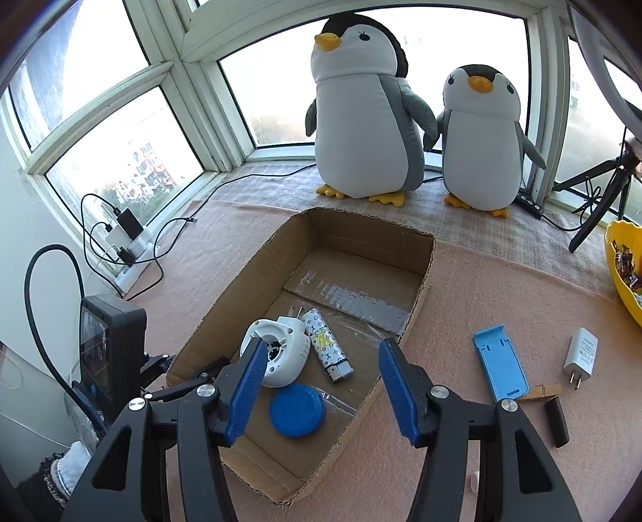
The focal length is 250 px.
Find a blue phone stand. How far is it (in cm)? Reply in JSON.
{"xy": [500, 368], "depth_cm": 17.4}
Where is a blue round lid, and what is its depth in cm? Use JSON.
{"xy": [297, 410], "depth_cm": 19.2}
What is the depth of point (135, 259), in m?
0.420
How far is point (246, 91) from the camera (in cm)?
45.0
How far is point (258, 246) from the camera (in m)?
0.371
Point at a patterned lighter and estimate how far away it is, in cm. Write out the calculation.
Location: (327, 349)
Edge pixels: (315, 351), (336, 339)
Apparent size = √((336 - 315)² + (351 - 339)²) = 24 px
True size ≈ 2.3 cm
Distance from the camera = focal length × true size / apparent size = 250 × 2.3 / 24 = 24.0 cm
